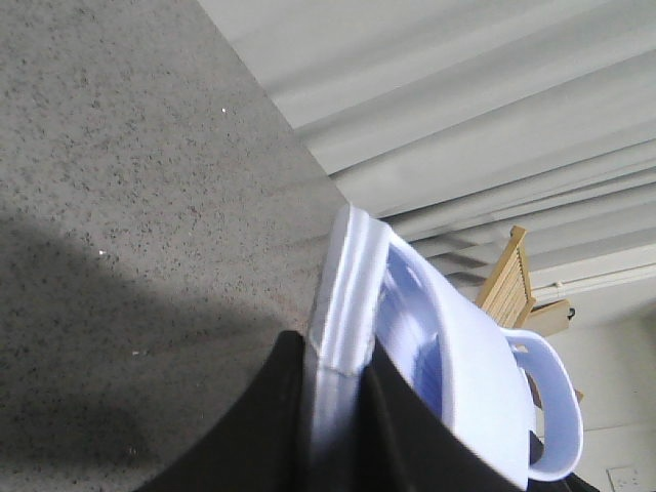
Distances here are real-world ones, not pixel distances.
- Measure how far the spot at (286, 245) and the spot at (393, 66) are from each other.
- 25.5 centimeters
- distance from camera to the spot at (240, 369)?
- 40.6 centimeters
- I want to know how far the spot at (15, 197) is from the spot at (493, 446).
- 24.0 centimeters
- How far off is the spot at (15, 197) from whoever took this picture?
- 25.1 centimeters
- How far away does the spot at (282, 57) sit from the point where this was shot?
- 60.9 centimeters
